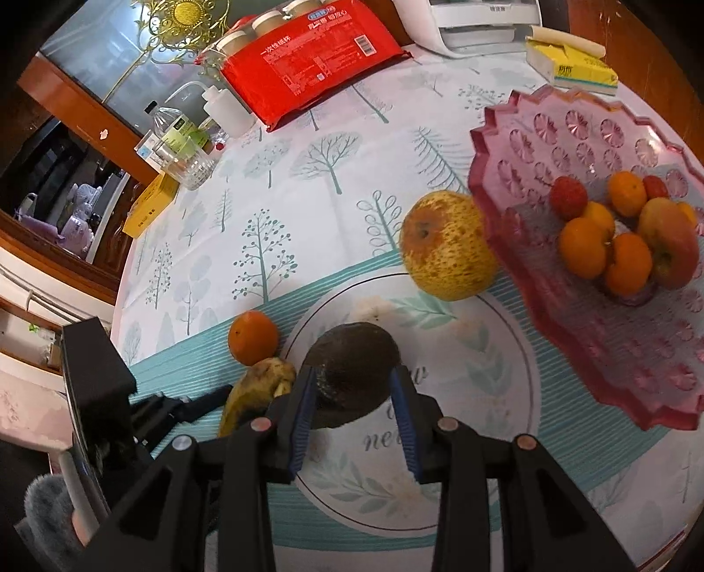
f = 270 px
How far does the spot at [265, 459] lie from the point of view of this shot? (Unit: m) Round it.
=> 0.07
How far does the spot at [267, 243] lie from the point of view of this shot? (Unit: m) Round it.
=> 0.27
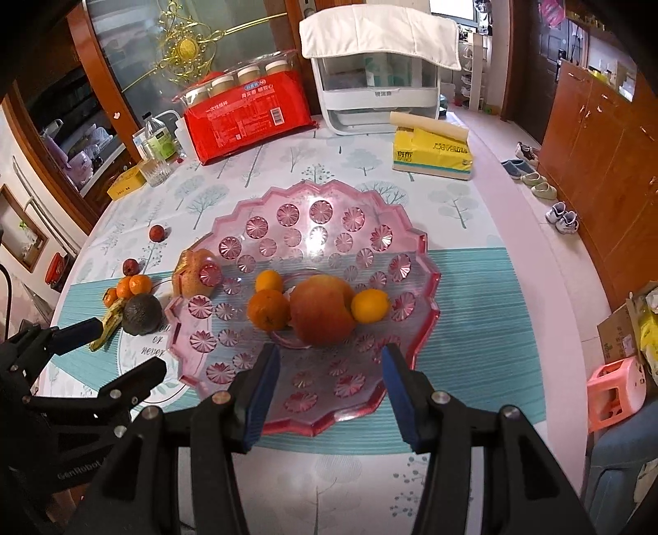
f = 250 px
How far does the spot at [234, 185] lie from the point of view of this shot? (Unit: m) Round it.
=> 0.45
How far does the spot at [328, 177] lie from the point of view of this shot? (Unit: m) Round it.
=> 0.41
